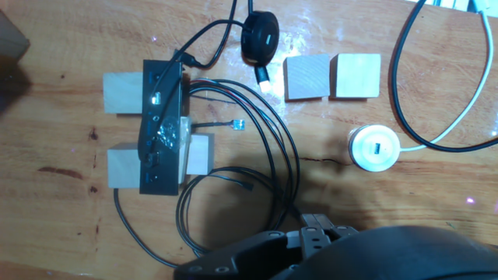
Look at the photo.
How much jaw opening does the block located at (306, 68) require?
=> 5.2 cm.
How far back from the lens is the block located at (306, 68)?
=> 40.6 cm.
